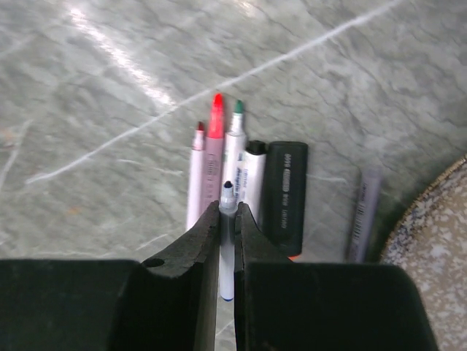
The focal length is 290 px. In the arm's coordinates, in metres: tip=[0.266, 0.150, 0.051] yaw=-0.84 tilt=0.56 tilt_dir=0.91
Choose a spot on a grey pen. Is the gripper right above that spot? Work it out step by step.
Grey pen: at (372, 175)
Spot straight below the gripper: (228, 209)
Gap right in the picture: about 0.082 m
Gap up in the picture: about 0.009 m
Picture right, in the arm's axes = (cos(yaw), sin(yaw)) = (cos(-0.84), sin(-0.84)) = (0.667, -0.745)
Picture up, in the arm's axes = (-sin(yaw), cos(yaw)) = (0.745, 0.667)
Move = gap right * picture right + gap up * picture up = 0.082 * (0.667, -0.745) + 0.009 * (0.745, 0.667) = (0.061, -0.055) m
New position = tip + move = (0.266, 0.150) + (0.061, -0.055) = (0.327, 0.095) m
Length of the move = sqrt(0.061^2 + (-0.055)^2) = 0.082 m
Lined up (within 0.02 m)? 0.082 >= 0.02, so no
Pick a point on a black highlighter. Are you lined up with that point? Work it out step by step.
Black highlighter: at (284, 183)
Spot straight below the gripper: (228, 209)
Gap right in the picture: about 0.029 m
Gap up in the picture: about 0.004 m
Picture right, in the arm's axes = (cos(yaw), sin(yaw)) = (cos(-0.84), sin(-0.84)) = (0.667, -0.745)
Picture up, in the arm's axes = (-sin(yaw), cos(yaw)) = (0.745, 0.667)
Move = gap right * picture right + gap up * picture up = 0.029 * (0.667, -0.745) + 0.004 * (0.745, 0.667) = (0.022, -0.019) m
New position = tip + move = (0.266, 0.150) + (0.022, -0.019) = (0.288, 0.131) m
Length of the move = sqrt(0.022^2 + (-0.019)^2) = 0.029 m
Lined up (within 0.02 m)? 0.029 >= 0.02, so no
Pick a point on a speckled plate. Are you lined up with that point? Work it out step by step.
Speckled plate: at (427, 243)
Spot straight below the gripper: (228, 209)
Gap right in the picture: about 0.122 m
Gap up in the picture: about -0.034 m
Picture right, in the arm's axes = (cos(yaw), sin(yaw)) = (cos(-0.84), sin(-0.84)) = (0.667, -0.745)
Picture up, in the arm's axes = (-sin(yaw), cos(yaw)) = (0.745, 0.667)
Move = gap right * picture right + gap up * picture up = 0.122 * (0.667, -0.745) + (-0.034) * (0.745, 0.667) = (0.056, -0.114) m
New position = tip + move = (0.266, 0.150) + (0.056, -0.114) = (0.322, 0.036) m
Length of the move = sqrt(0.056^2 + (-0.114)^2) = 0.127 m
Lined up (within 0.02 m)? 0.127 >= 0.02, so no
